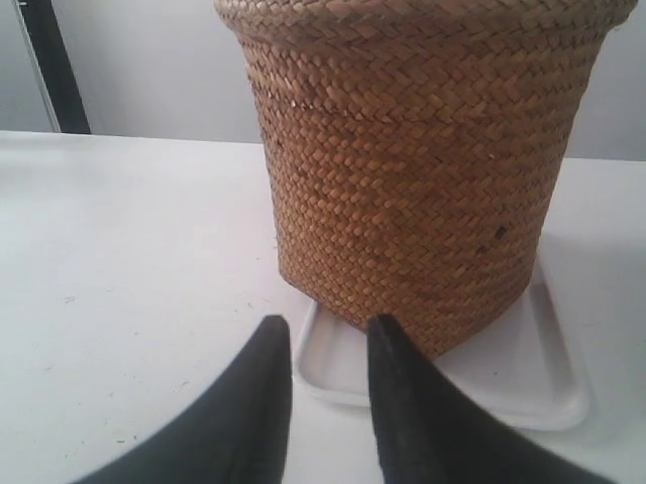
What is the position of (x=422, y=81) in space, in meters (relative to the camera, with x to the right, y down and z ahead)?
(0.050, -0.071, 0.246)

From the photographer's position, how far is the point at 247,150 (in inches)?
31.10

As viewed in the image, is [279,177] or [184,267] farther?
[184,267]

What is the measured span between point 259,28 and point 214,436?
9.20 inches

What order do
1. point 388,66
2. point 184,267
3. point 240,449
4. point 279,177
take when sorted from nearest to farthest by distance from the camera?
point 240,449, point 388,66, point 279,177, point 184,267

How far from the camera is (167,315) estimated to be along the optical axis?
42.7cm

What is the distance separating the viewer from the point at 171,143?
2.750 feet

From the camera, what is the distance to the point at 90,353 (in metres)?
0.391

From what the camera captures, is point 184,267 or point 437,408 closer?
point 437,408

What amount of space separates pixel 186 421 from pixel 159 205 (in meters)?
0.582

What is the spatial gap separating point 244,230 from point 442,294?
287mm

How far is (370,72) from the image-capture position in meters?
0.248

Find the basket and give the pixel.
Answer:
[404,182]

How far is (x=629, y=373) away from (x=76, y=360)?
40.0cm

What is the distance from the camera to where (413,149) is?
0.268m

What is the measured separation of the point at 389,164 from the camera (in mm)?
276

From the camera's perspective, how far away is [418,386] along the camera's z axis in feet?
0.277

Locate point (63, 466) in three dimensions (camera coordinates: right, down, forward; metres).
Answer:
(-0.156, 0.146, 0.303)
